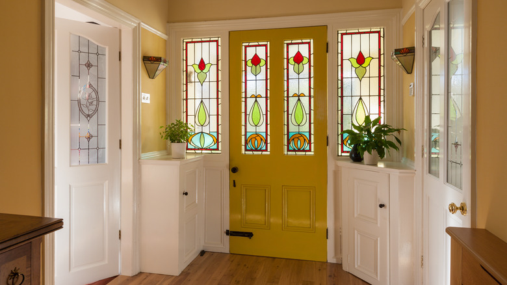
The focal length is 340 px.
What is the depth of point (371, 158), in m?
2.900
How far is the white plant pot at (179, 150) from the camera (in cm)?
323.0
